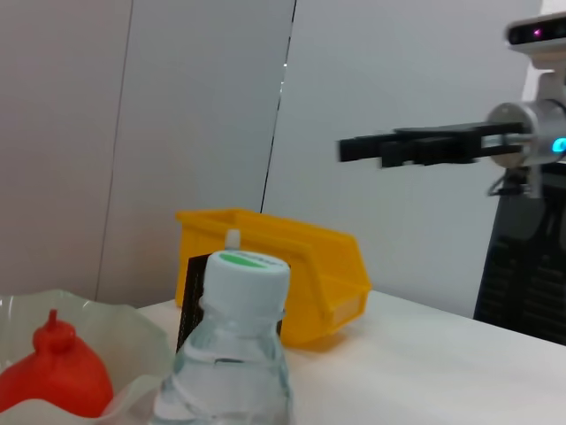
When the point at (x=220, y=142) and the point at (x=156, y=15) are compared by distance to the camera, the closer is the point at (x=156, y=15).
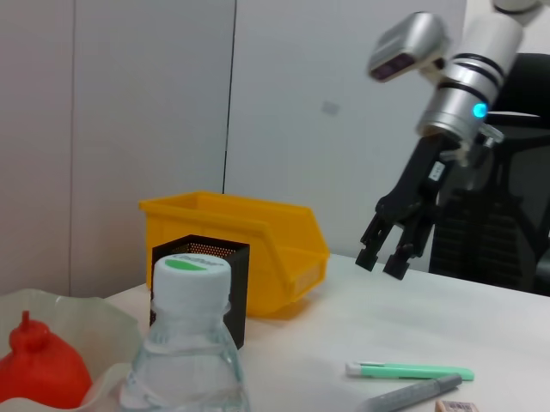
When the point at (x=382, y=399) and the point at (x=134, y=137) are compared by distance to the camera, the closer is the point at (x=382, y=399).
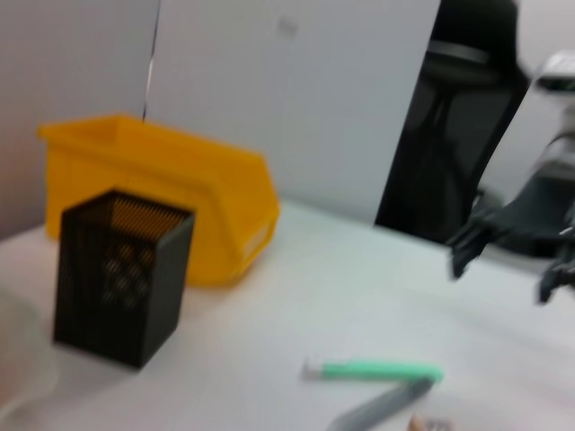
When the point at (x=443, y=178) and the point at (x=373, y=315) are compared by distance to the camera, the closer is the point at (x=373, y=315).
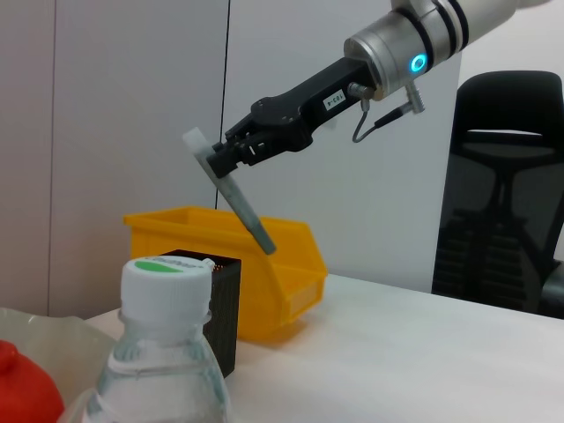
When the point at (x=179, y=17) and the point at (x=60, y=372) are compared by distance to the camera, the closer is the point at (x=60, y=372).
